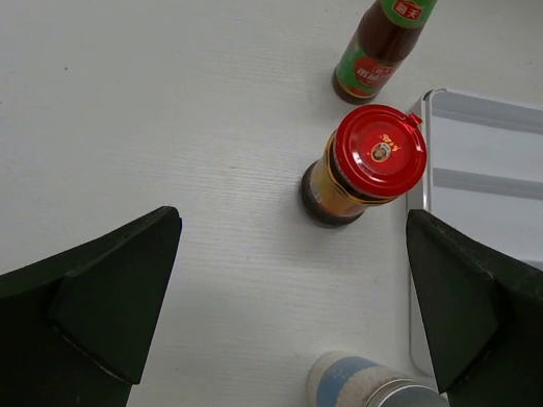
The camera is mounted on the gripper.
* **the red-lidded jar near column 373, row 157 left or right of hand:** right
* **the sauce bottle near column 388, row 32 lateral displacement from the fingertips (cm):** right 7.1
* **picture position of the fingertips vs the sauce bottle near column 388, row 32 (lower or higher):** lower
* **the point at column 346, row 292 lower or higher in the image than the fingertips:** lower
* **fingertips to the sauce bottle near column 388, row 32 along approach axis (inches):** 8.5
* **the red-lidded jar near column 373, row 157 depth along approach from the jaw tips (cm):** 9.7
